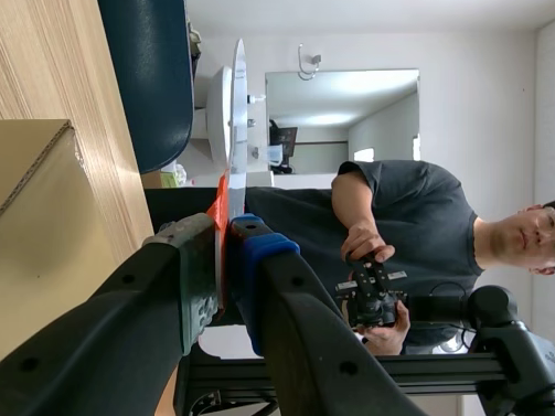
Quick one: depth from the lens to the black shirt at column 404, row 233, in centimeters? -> 114.4 centimeters.
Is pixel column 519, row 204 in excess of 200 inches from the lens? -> no
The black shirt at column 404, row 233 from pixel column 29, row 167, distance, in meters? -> About 1.099 meters.
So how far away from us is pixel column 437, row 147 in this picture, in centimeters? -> Approximately 255.8 centimeters.
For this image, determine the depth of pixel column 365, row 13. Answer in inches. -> About 88.5 inches from the camera.
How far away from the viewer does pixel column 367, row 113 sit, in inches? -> I'd estimate 114.7 inches.
